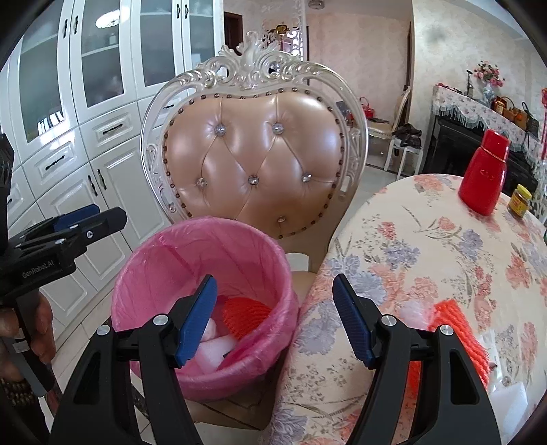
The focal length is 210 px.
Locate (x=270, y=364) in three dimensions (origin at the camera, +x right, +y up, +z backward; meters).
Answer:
(-0.004, -0.132, -0.171)

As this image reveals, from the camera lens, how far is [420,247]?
30.6 cm

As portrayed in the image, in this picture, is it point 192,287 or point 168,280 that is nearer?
point 168,280

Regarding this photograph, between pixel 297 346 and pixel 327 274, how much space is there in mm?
110

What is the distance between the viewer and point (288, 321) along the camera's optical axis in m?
0.195

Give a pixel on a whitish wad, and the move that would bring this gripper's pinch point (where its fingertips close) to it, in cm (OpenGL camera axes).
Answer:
(415, 313), offset (18.6, -7.9, -8.9)

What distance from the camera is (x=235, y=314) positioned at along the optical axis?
34.0 centimetres

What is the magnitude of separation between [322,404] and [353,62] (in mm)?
4142

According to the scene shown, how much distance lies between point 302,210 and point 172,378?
19.39 inches

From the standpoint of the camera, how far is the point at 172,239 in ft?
0.985

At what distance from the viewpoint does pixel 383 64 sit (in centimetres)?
240.0

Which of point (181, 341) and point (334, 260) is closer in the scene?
point (181, 341)

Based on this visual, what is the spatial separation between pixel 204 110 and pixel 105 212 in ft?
1.194

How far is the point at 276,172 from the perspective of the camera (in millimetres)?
446

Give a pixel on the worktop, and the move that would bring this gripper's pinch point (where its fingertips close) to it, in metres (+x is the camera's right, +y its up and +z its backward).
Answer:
[427, 246], offset (0.275, 0.000, -0.177)

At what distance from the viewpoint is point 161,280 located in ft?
1.012

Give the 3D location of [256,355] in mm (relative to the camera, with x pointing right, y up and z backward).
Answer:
(-16, -115, -163)

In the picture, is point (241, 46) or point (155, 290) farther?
point (241, 46)

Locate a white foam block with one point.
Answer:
[506,393]

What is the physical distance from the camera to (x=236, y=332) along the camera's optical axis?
330mm
